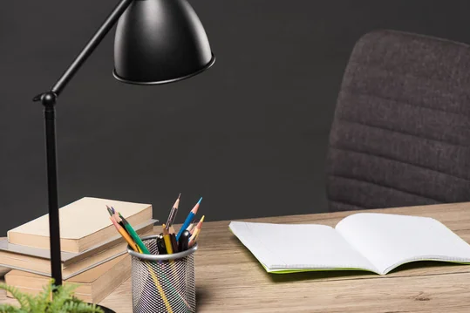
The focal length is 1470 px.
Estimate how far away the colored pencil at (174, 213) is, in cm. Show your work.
Opposite edges: (180, 193), (166, 229)
Real size across the view ≈ 5.5 cm
Size in pixels = √((180 - 166)² + (229 - 193)²) = 39 px
Distance from the camera = focal length · real size / size in pixels = 1470 · 5.5 / 39 = 207.3 cm
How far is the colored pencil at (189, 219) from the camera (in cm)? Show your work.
Opposite edges: (202, 197), (176, 241)
Real size across the view ≈ 7.0 cm
Size in pixels = √((202 - 176)² + (241 - 197)²) = 51 px
Distance from the camera = focal length · real size / size in pixels = 1470 · 7.0 / 51 = 201.8 cm
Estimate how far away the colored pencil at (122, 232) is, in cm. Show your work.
Opposite edges: (110, 216), (138, 252)
Real size across the view ≈ 6.0 cm
Size in pixels = √((138 - 110)² + (252 - 216)²) = 46 px
Distance from the camera = focal length · real size / size in pixels = 1470 · 6.0 / 46 = 191.7 cm
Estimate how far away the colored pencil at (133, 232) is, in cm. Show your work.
Opposite edges: (117, 212), (147, 254)
Real size across the view ≈ 6.9 cm
Size in pixels = √((147 - 117)² + (254 - 212)²) = 52 px
Distance from the camera = focal length · real size / size in pixels = 1470 · 6.9 / 52 = 195.1 cm
